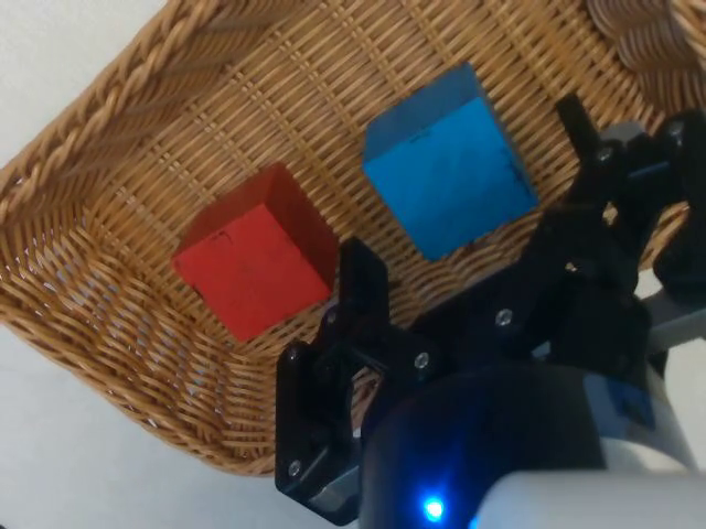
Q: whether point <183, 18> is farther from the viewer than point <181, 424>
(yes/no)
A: No.
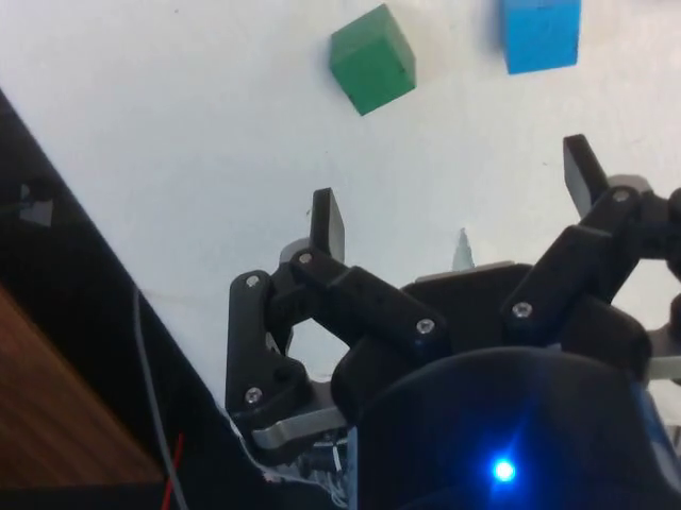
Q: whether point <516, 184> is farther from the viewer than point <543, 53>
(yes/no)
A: Yes.
